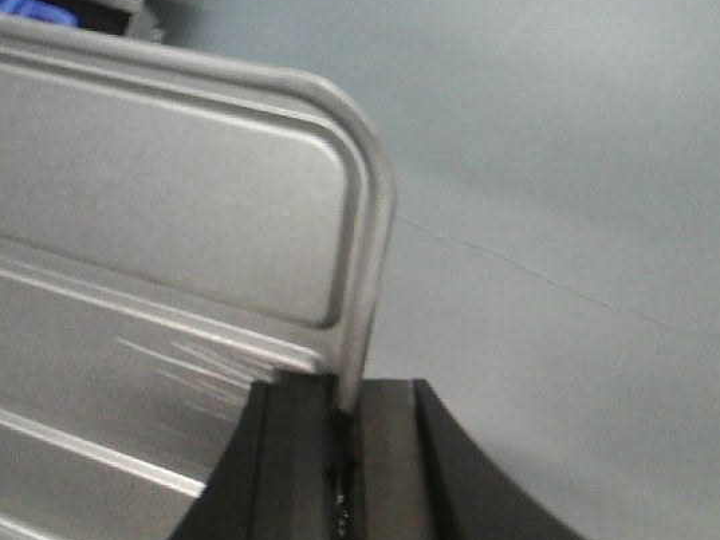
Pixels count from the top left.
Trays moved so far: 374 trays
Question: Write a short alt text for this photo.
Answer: Gripper at the edge of a grey ridged tray

Question: Work out which of the tray located at <105, 215> and pixel <83, 513> is closer to the camera.
Answer: The closer one is the tray located at <105, 215>.

Question: What is the range offset of pixel <20, 450> behind pixel <350, 288>? No need to be exact.
Answer: Looks like 3 centimetres.

Question: Camera distance of pixel <461, 539>? No need to be exact.
Answer: Close to 7 centimetres.

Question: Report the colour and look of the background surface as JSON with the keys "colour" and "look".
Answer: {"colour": "pale grey-green", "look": "smooth and plain, with a thin line running across it"}

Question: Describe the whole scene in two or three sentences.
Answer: A grey metallic-looking tray or panel with rounded corners and raised ridges fills the left side of the view, above a plain, pale grey-green surface. Dark gripper fingers reach in from the bottom, meeting the object's edge. A bit of something bright blue shows in the top left corner.

Question: need distance pixel <461, 539> to the tray located at <105, 215>
No need to be exact.
Answer: Just about 8 centimetres.

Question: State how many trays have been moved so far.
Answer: 374 trays

